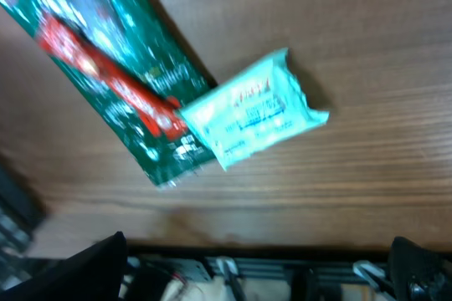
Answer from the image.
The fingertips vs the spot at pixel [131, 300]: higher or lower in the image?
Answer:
Higher
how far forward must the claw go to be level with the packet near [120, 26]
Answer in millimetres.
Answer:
185
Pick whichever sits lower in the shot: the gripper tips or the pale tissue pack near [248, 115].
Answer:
The gripper tips
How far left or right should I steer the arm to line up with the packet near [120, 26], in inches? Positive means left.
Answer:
4.8
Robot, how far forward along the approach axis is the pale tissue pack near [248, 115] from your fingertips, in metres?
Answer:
0.166
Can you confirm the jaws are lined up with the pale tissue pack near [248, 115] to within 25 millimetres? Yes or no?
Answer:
Yes
